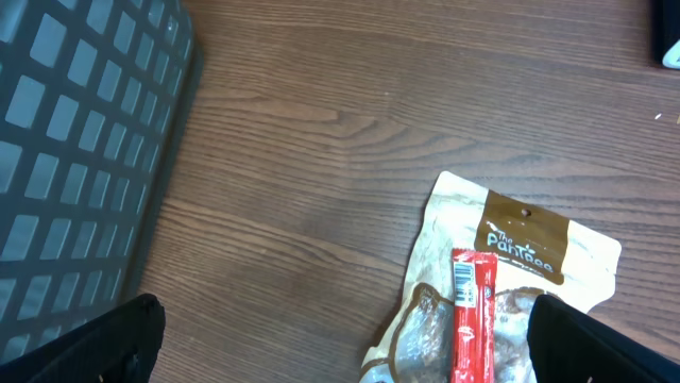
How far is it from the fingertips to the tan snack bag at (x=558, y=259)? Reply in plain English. It's 0.246 metres.
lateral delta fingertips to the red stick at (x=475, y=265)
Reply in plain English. 0.101 metres right, roughly.
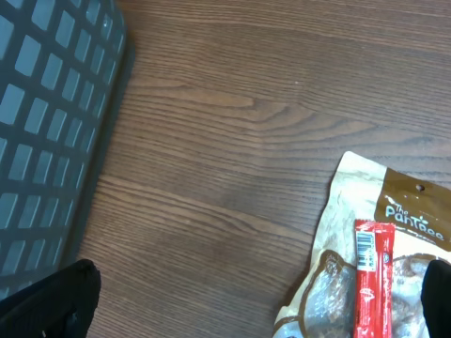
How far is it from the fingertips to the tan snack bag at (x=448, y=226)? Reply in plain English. It's 0.246 metres.
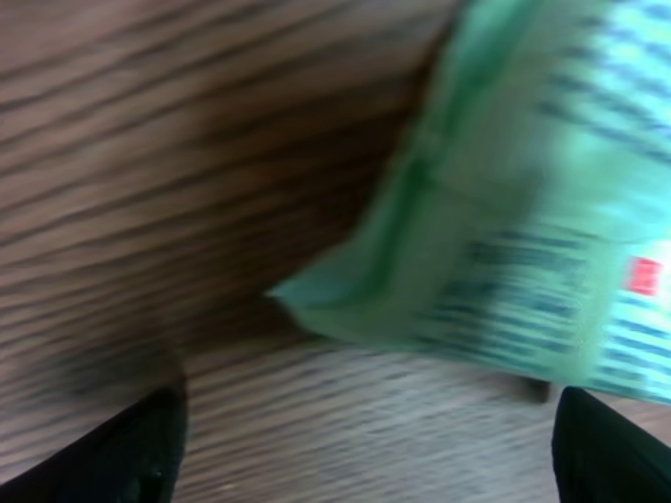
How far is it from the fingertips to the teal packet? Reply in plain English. It's 0.054 metres.
